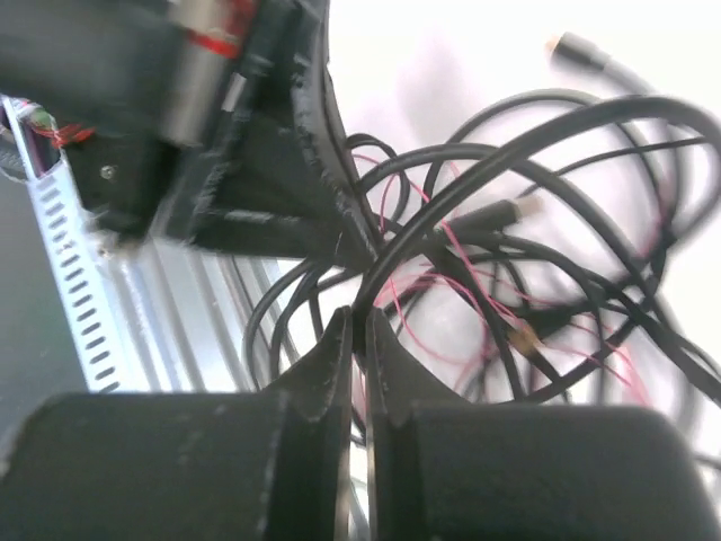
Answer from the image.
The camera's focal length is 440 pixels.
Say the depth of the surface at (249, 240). Somewhere near 16 cm.
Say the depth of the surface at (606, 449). Somewhere near 3 cm.
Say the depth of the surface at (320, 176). Somewhere near 14 cm.
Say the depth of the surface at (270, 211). Somewhere near 15 cm.
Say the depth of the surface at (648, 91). Somewhere near 23 cm.
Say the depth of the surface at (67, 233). Somewhere near 32 cm.
